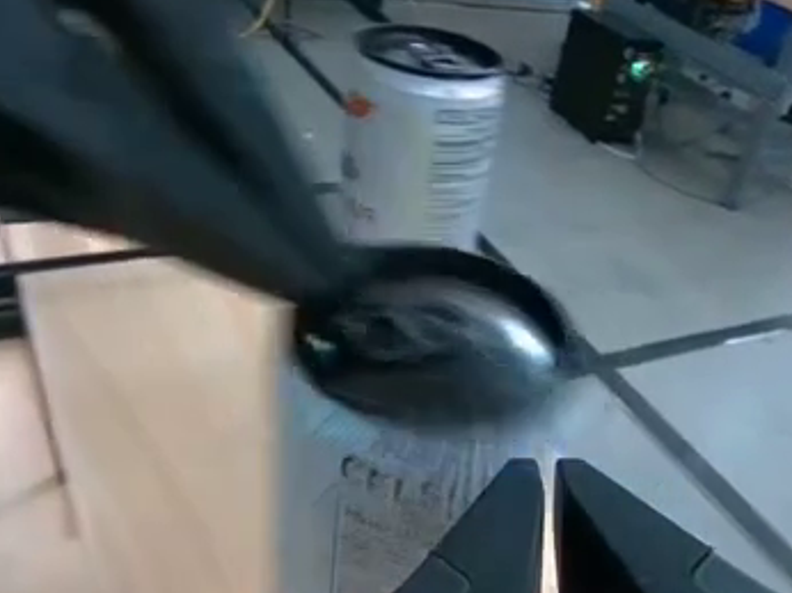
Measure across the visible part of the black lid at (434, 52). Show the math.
Real size ≈ 5.3 cm
Endpoints: (357, 42), (502, 62)
Apparent size = √((502 − 357)² + (62 − 42)²) = 146 px
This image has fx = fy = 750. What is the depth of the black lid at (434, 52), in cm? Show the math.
Distance from the camera = focal length × real size ÷ apparent size = 750 × 5.3 ÷ 146 = 27.2 cm
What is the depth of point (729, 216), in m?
3.111
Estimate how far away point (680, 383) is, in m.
2.115
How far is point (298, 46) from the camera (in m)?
3.775
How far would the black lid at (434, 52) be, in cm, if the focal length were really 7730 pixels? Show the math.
Distance from the camera = focal length × real size ÷ apparent size = 7730 × 5.3 ÷ 146 = 280.6 cm
